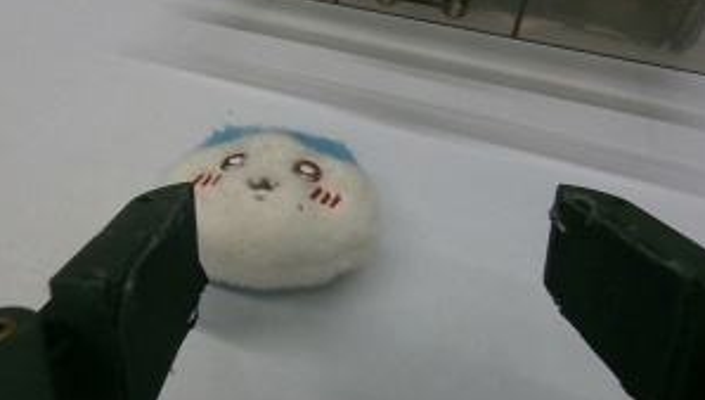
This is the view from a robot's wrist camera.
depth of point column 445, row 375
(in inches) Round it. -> Roughly 6 in.
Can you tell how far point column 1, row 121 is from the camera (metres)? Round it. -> 0.20 m.
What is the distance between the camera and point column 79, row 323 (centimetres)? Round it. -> 6 cm.
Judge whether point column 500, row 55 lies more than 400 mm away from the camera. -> nope
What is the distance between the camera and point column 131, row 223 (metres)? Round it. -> The depth is 0.08 m.
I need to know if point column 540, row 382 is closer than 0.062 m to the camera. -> nope
